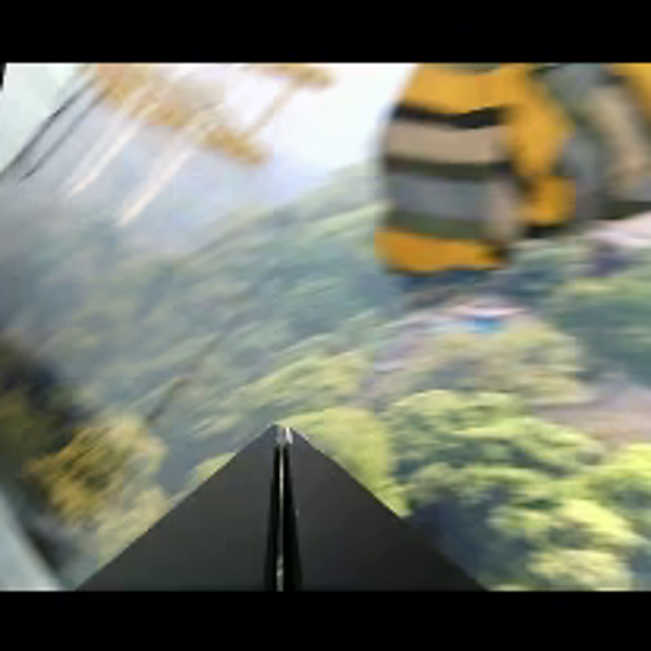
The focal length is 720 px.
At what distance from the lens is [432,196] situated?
0.556 metres

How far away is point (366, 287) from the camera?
58.0 cm

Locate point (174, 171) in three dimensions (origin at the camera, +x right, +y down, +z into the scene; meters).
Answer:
(-0.167, -0.170, 0.797)

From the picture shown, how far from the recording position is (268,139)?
0.749 m

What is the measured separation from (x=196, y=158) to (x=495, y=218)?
0.380m

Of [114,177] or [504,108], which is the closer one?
[504,108]

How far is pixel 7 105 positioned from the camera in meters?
0.961

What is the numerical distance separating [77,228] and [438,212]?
1.483 feet

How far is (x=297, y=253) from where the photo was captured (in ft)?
2.095

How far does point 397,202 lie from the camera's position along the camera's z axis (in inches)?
22.78

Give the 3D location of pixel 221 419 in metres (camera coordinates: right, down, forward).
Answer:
(-0.083, 0.076, 0.570)

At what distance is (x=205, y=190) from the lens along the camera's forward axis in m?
0.753

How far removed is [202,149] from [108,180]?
0.439 feet

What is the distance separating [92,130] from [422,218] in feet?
1.793

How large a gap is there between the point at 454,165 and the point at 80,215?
1.539ft

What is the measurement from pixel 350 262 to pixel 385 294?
0.051 m

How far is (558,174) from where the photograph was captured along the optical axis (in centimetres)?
52.6

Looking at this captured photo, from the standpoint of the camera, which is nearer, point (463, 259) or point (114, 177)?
point (463, 259)

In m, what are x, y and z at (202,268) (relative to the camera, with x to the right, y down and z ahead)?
(-0.117, -0.054, 0.682)

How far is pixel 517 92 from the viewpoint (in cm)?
53.2

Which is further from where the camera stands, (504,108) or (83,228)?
(83,228)
